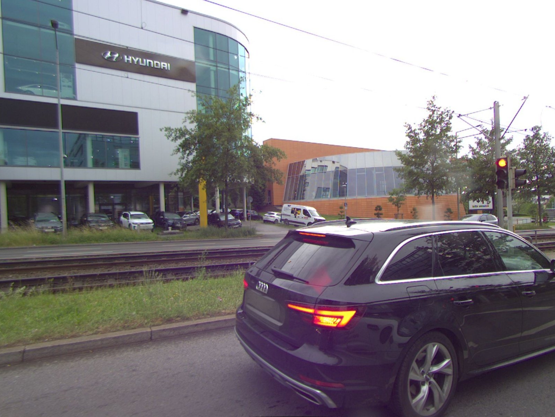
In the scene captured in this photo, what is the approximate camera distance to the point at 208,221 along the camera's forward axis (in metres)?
25.8

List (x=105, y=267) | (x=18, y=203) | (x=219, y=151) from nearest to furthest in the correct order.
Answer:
1. (x=105, y=267)
2. (x=219, y=151)
3. (x=18, y=203)

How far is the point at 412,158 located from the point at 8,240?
3445cm

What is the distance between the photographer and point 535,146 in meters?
47.8

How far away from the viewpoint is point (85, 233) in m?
21.3

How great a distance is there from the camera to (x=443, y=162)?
1365 inches

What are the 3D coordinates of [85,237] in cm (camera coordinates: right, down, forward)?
(-1154, 166, 2115)

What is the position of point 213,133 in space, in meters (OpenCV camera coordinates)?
(-4.55, -5.14, 24.62)

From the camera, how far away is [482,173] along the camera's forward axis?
42468 millimetres

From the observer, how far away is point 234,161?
23.5m

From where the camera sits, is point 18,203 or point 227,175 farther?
point 18,203

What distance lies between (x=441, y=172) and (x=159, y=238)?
2765 cm

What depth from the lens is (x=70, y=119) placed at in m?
29.9

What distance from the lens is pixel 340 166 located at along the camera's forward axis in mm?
56584

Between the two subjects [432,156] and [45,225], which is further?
[432,156]

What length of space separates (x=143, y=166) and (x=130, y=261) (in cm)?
2444

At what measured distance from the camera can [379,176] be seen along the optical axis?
71027mm

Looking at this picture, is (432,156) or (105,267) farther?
(432,156)

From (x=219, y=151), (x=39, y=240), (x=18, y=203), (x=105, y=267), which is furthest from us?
(x=18, y=203)

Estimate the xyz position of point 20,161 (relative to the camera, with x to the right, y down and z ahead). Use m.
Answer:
(-20.53, -3.64, 28.37)

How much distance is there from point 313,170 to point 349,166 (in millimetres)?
6614

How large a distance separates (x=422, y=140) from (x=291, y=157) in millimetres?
30894

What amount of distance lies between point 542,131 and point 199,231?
2010 inches
